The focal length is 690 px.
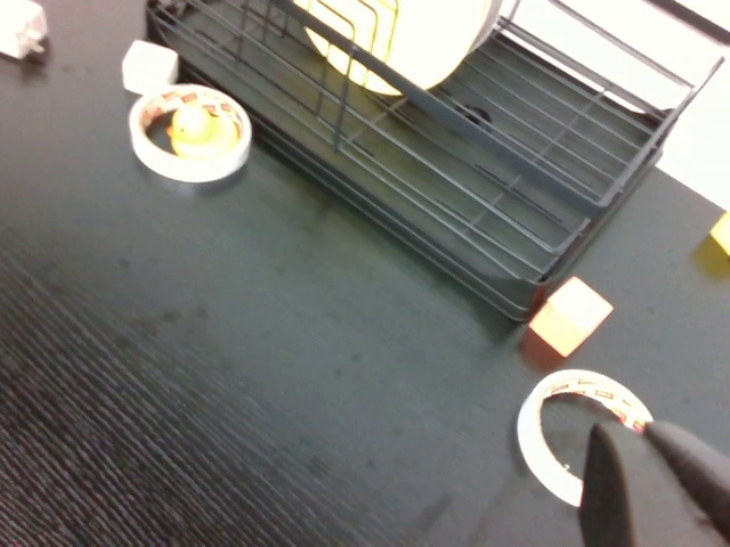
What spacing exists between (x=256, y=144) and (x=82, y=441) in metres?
0.281

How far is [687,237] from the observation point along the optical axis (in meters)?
0.630

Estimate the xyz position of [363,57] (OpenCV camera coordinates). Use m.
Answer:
(0.001, -0.172, 0.517)

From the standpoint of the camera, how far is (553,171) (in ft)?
2.047

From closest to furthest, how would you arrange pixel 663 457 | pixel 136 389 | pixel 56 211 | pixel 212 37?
pixel 663 457
pixel 136 389
pixel 56 211
pixel 212 37

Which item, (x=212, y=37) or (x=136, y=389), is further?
(x=212, y=37)

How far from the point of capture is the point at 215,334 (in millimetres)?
472

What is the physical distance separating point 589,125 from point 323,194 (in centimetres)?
28.6

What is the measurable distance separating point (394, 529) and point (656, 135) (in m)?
0.366

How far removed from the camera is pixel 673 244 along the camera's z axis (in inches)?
24.43

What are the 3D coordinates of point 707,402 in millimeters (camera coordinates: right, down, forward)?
(261, 86, 527)

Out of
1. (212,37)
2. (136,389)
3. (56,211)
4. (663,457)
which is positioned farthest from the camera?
(212,37)

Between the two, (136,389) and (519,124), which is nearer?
(136,389)

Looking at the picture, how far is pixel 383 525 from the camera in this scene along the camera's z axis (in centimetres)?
42.1

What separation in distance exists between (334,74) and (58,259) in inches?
11.75

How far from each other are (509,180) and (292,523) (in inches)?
13.73

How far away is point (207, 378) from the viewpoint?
0.452 metres

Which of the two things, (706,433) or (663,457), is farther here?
(706,433)

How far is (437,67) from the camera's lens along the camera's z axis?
0.593 metres

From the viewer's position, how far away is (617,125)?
68.3cm

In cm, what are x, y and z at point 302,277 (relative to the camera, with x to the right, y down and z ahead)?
(-4.4, -0.9, 51.4)

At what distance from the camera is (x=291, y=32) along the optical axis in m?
0.659

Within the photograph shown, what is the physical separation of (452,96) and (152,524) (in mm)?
460
